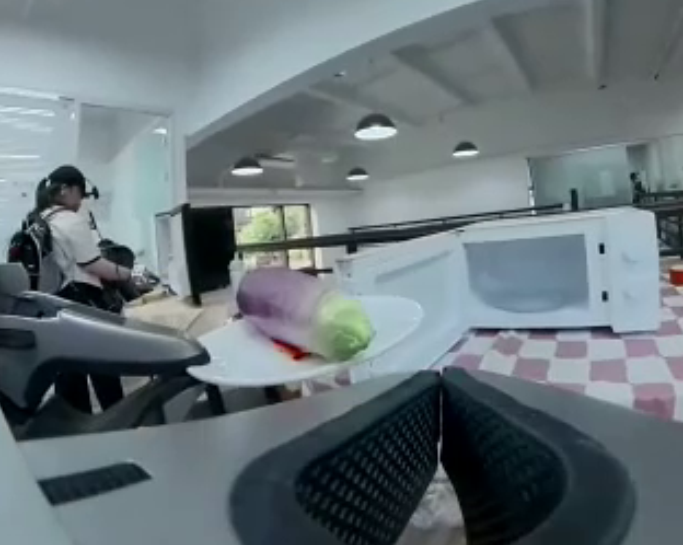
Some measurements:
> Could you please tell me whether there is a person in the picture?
Yes, a person is standing on the left side of the picture.
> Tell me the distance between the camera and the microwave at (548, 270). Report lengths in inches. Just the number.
24.9
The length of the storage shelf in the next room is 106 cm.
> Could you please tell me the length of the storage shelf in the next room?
The storage shelf in the next room is 106 cm long.
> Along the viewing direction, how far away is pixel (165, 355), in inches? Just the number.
6.8
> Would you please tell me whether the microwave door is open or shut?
The microwave door is open.
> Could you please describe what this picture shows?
A wrist or gripper camera view shows a purple and green vegetable-like object on a white plate held by another gripper, near a white microwave on a checkered surface, with a person wearing a cap and backpack in the background of a bright room.
